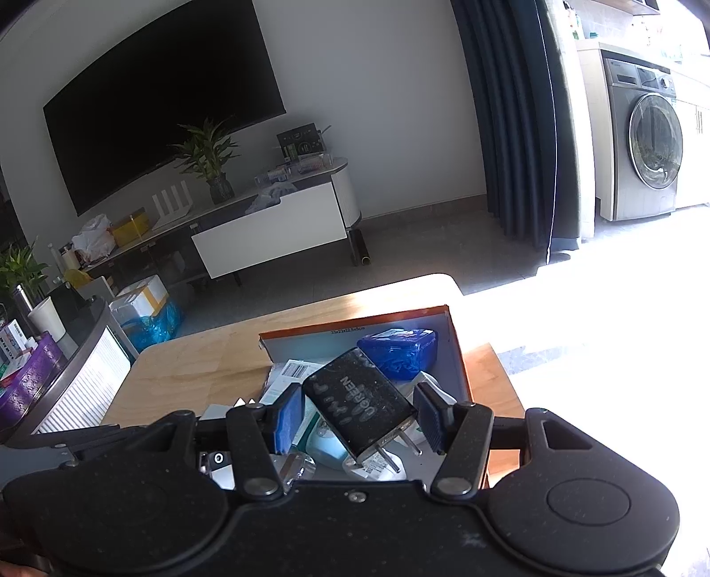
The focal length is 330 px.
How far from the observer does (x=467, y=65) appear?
112.0 centimetres

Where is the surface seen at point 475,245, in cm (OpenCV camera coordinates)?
(50.0, -28.1, 132.5)

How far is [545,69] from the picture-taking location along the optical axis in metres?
0.70

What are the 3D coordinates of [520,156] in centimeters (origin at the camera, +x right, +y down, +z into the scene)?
(61.8, -59.0, 104.5)

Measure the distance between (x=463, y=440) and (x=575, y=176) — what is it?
1235mm

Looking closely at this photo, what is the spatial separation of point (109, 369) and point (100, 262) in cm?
98.7

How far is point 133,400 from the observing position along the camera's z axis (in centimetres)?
42.7

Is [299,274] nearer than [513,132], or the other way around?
[513,132]

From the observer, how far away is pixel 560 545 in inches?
1.40

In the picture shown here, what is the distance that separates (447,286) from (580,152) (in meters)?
0.96

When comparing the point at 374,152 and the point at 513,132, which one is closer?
the point at 513,132

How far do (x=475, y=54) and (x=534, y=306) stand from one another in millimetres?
1080

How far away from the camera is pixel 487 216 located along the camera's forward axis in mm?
1521

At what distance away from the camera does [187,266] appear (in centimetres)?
156.7

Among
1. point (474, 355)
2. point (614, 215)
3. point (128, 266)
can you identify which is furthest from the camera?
point (128, 266)

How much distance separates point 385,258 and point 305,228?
395 millimetres

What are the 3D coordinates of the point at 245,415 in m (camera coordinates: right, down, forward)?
(-0.033, 0.031, 0.091)

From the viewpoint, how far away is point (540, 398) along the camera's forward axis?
68.6 centimetres

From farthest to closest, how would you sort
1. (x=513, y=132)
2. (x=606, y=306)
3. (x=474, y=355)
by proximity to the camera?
(x=513, y=132) → (x=606, y=306) → (x=474, y=355)

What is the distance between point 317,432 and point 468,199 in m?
1.61

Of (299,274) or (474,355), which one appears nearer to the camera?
(474,355)

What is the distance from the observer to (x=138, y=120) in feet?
3.81

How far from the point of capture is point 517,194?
3.800 feet
